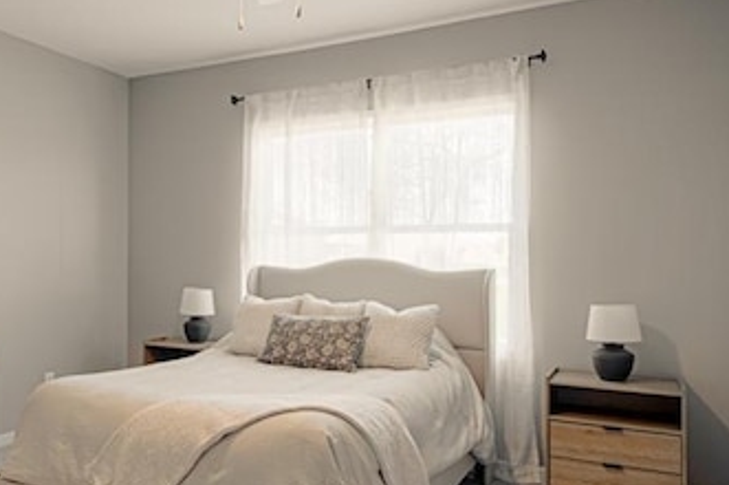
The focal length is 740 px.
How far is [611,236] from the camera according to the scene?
4.18 metres

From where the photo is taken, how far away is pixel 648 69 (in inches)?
163

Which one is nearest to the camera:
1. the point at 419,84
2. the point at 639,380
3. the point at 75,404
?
the point at 75,404

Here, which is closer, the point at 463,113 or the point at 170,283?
the point at 463,113

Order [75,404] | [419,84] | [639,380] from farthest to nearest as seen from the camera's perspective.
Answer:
[419,84] → [639,380] → [75,404]

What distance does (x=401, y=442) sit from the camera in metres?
2.84

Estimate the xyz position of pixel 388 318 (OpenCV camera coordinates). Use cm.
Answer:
(12, 41, 403)

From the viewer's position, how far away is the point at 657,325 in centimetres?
405

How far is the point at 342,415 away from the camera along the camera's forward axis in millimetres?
2564

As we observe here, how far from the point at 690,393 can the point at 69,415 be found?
9.96 feet

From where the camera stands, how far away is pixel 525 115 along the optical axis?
4361 mm

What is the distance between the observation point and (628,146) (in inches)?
164

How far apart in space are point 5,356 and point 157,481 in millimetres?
2585

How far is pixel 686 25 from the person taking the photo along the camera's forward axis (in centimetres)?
406

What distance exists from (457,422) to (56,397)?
6.22 feet

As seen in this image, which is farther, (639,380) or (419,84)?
(419,84)

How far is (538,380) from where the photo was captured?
4.31m

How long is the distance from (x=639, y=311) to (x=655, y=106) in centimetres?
108

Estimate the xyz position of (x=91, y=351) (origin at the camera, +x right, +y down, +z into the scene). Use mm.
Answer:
(-2014, 804, 5283)

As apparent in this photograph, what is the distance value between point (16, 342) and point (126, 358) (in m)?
1.10

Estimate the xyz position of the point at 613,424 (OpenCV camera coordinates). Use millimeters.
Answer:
(1161, 863, 3638)

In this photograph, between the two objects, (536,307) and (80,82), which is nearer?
(536,307)

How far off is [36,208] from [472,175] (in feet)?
9.39
